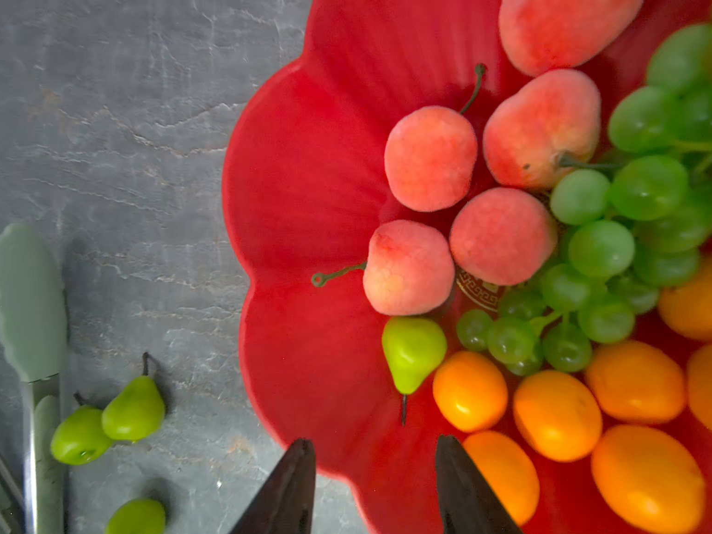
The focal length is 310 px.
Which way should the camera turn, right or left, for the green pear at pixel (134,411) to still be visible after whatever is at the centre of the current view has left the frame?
left

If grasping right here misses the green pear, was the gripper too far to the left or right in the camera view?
right

